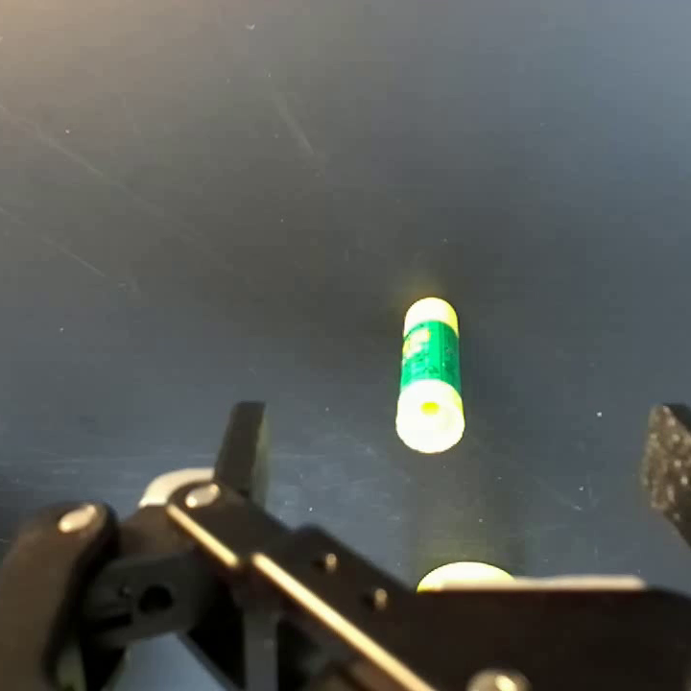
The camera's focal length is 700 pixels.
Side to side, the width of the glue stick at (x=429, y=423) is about 2.8 cm.
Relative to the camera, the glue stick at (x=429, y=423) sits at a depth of 32.9 cm.
